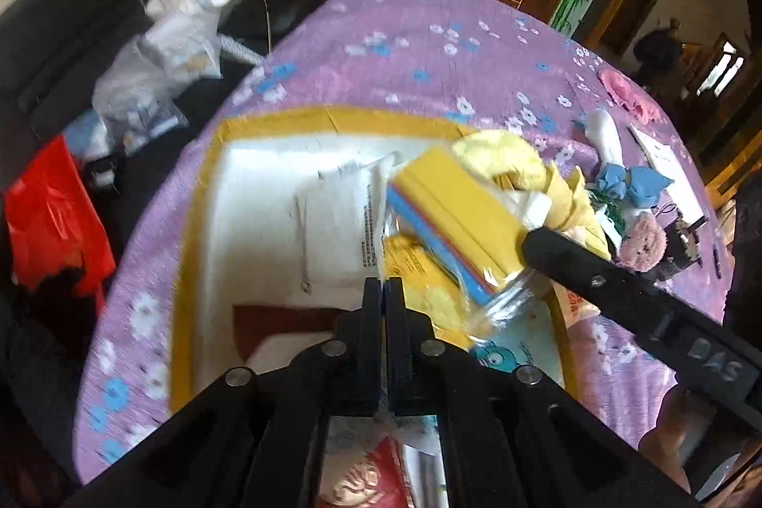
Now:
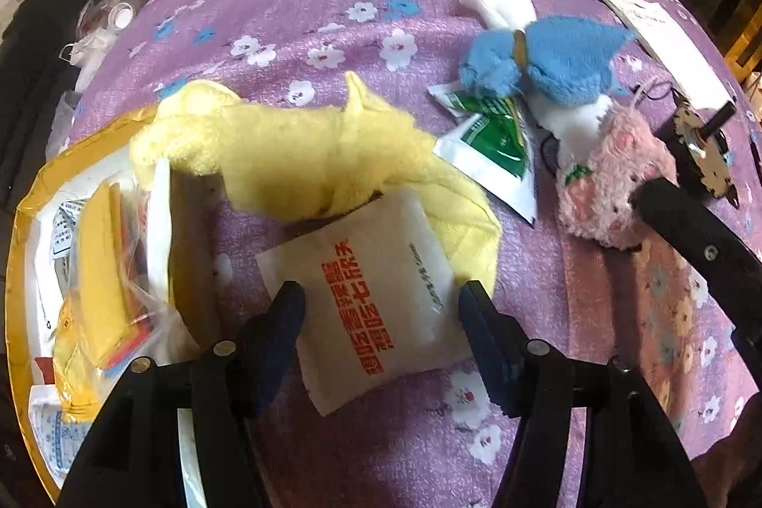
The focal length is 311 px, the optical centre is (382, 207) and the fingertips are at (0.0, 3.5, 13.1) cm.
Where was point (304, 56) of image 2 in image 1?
[532, 141]
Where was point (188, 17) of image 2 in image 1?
[398, 50]
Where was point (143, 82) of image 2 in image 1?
[370, 84]
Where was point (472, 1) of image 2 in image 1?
[596, 140]
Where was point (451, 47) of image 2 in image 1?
[587, 164]
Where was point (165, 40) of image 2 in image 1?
[384, 59]
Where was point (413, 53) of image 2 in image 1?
[567, 159]
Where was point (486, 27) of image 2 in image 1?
[599, 156]
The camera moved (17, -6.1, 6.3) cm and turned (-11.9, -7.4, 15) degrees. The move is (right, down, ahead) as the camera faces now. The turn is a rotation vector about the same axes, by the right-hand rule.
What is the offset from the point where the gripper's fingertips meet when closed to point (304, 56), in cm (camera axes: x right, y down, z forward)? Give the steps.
Same point in image 1: (532, 141)
Lens distortion: too large to triangulate
Estimated depth ~ 14.0 cm
Right of the camera ~ -3.9 cm
Down from the camera ~ -7.6 cm
Offset = (right, down, depth) - fingertips = (-3.9, -7.6, 14.0) - (0.0, 3.5, 13.1) = (-3.9, -11.1, 0.9) cm
Between the fingers? no
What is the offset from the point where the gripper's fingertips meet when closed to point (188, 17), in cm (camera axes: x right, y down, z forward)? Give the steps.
Same point in image 1: (398, 50)
Lens distortion: too large to triangulate
Estimated depth ~ 19.2 cm
Right of the camera ~ -16.8 cm
Down from the camera ~ -16.5 cm
Offset = (right, down, depth) - fingertips = (-16.8, -16.5, 19.2) - (0.0, 3.5, 13.1) = (-16.8, -20.0, 6.1) cm
Between the fingers? no
